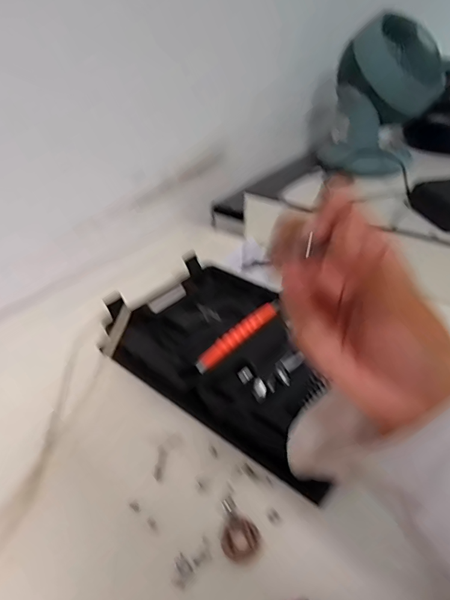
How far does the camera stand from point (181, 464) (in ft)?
1.37

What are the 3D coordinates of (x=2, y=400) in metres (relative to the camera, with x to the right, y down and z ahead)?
(-0.333, 0.150, 0.620)

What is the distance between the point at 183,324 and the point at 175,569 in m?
0.30

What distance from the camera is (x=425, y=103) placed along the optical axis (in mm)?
976

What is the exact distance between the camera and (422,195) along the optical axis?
885mm

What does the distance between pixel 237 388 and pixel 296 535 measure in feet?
0.50

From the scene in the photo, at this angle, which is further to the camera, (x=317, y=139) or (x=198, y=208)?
(x=317, y=139)

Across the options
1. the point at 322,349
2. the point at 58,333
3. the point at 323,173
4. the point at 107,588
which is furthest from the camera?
the point at 323,173

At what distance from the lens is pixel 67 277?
0.70m

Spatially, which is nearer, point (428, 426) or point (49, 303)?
point (428, 426)

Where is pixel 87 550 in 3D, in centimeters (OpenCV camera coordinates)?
(-12.1, 22.0, 36.4)

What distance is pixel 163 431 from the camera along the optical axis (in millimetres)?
452

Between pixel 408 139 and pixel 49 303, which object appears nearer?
pixel 49 303

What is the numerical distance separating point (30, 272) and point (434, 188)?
787 mm

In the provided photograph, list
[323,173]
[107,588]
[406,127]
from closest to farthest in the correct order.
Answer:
[107,588]
[323,173]
[406,127]

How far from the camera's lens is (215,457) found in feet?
1.39

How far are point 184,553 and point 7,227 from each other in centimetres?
56.8

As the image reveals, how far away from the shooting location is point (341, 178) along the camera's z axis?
3.365 ft

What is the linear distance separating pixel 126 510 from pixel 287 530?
0.15 meters

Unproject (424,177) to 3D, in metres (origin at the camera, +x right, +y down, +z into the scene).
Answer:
(0.570, -0.350, 1.182)

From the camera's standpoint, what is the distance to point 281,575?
34.2 centimetres

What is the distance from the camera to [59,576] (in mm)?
348

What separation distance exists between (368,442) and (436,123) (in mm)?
1245
